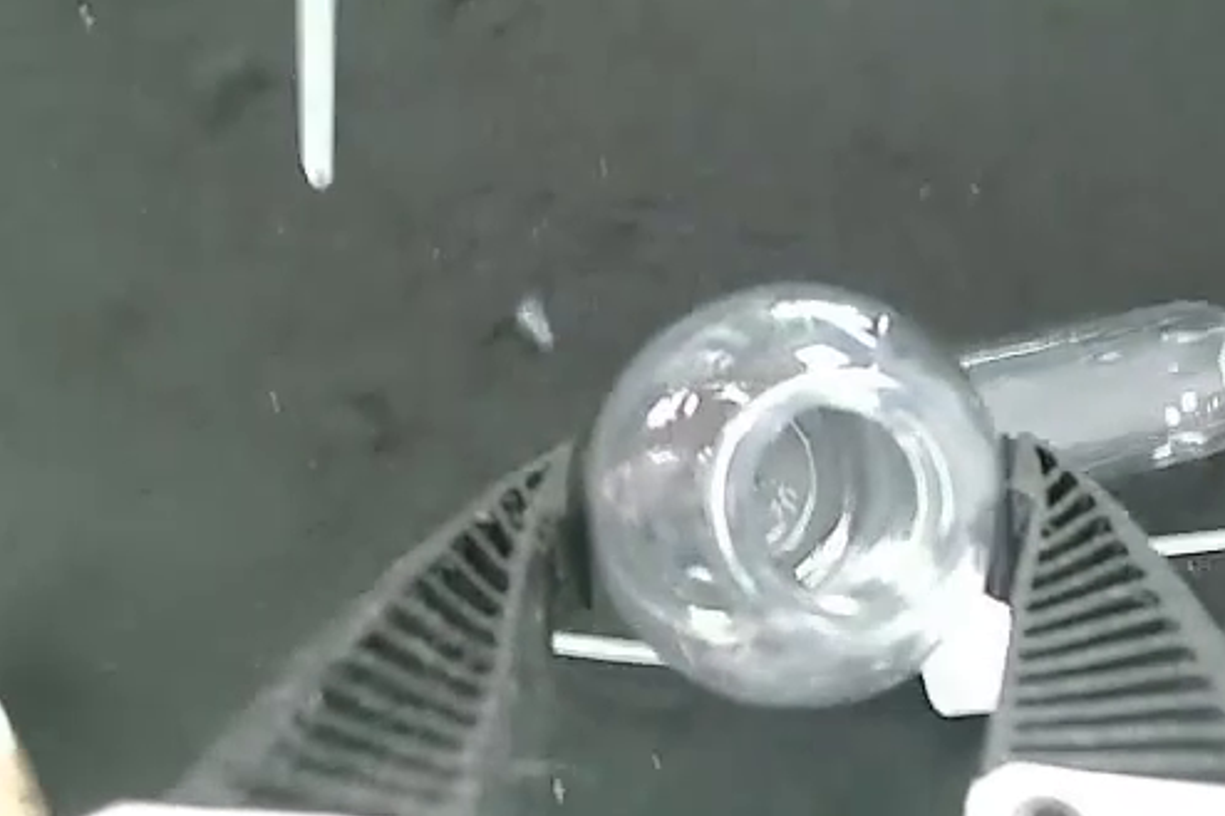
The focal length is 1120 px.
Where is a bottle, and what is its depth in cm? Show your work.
Pixel: (1146, 388)
Endpoints: (1125, 314), (1158, 467)
Size in the image = sqrt((1158 - 1125)^2 + (467 - 314)^2) = 157 px
True size ≈ 4.3 cm
Distance from the camera = focal length * true size / size in the image = 1120 * 4.3 / 157 = 30.7 cm
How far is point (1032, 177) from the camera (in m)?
0.350
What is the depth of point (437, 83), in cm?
33.5
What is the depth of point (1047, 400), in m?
0.291
